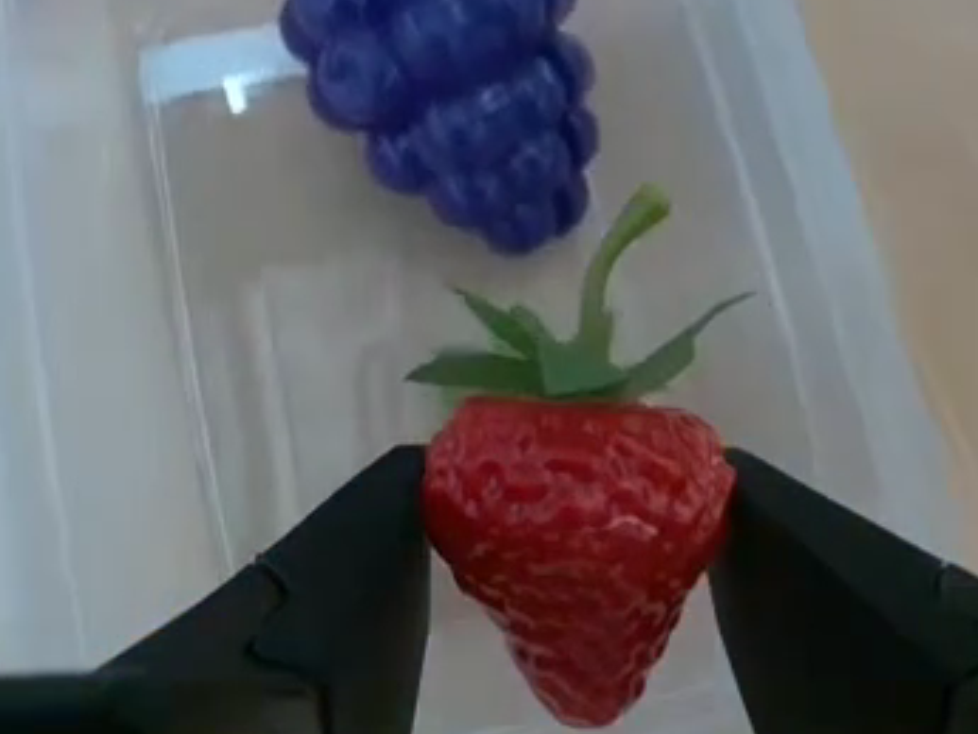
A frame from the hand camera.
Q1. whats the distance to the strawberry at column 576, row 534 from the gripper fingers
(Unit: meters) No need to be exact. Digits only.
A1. 0.02

